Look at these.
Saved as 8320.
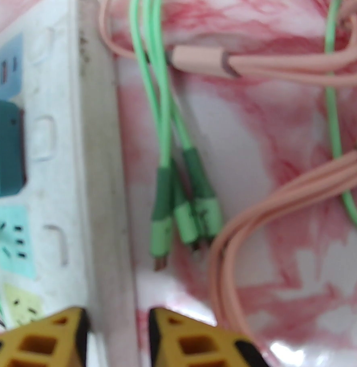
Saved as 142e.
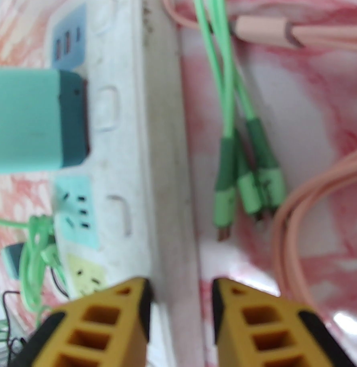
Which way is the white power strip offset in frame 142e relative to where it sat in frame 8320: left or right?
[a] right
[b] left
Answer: [a] right
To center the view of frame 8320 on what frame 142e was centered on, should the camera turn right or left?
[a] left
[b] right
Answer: [a] left
